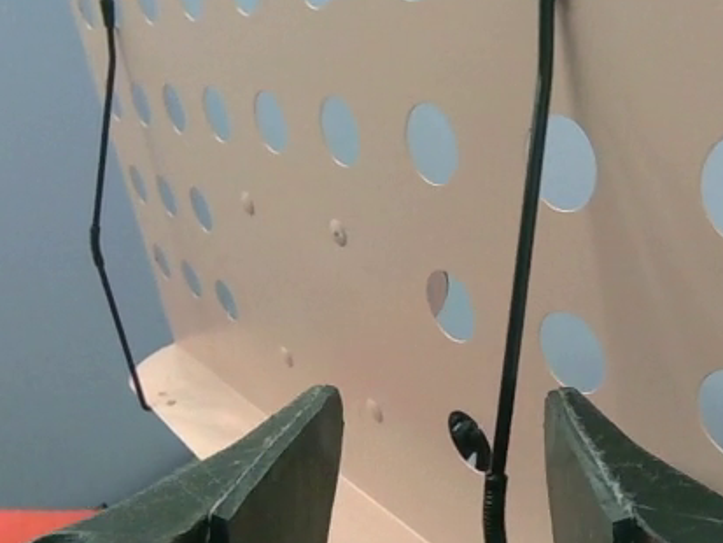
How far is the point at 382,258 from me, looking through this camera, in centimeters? approx. 22.5 centimeters
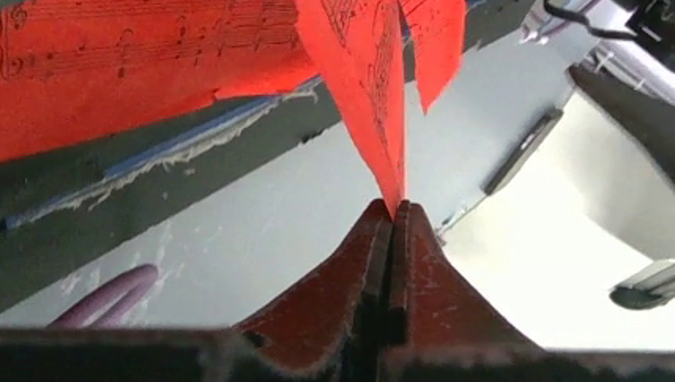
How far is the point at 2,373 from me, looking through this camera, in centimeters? approx. 3.6 centimeters
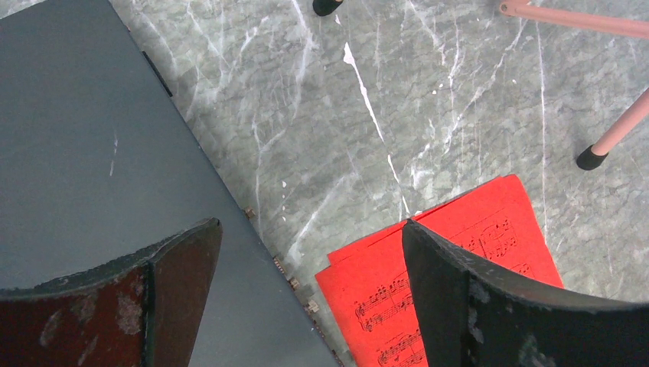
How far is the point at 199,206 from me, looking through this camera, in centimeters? approx. 23.6 centimeters
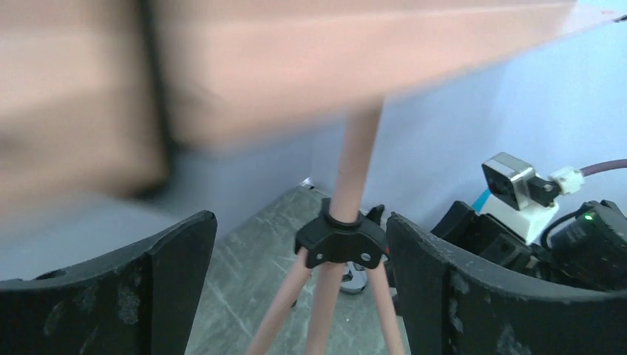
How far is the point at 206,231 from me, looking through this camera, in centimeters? approx. 13.7 centimeters
